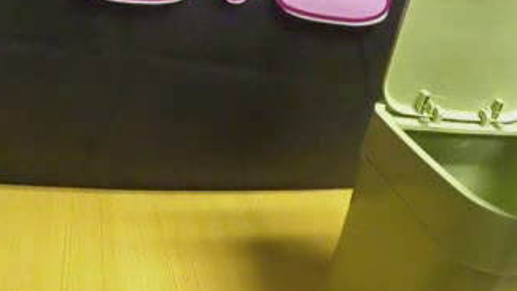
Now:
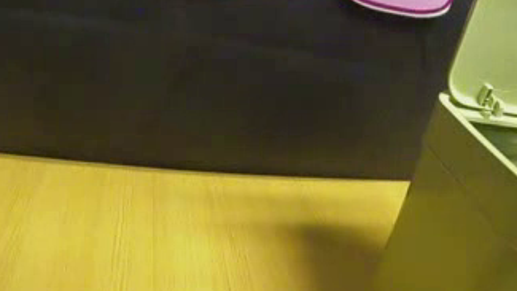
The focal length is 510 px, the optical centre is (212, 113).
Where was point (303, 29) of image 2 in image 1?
[237, 44]
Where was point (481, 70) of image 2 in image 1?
[417, 77]
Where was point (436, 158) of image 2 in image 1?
[375, 167]
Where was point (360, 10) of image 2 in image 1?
[295, 21]
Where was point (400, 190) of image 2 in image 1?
[344, 199]
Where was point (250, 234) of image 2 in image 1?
[199, 250]
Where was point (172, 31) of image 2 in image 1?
[106, 51]
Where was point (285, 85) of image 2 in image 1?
[223, 98]
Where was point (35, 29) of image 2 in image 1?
out of view
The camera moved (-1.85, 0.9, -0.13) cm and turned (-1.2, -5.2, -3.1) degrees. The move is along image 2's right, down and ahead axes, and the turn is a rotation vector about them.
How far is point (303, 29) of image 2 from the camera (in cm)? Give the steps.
Match in image 1: (237, 44)
Lens distortion: too large to triangulate
Depth: about 59.1 cm
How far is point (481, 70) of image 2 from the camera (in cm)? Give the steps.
Match in image 1: (417, 77)
Lens distortion: too large to triangulate
Depth: about 41.7 cm
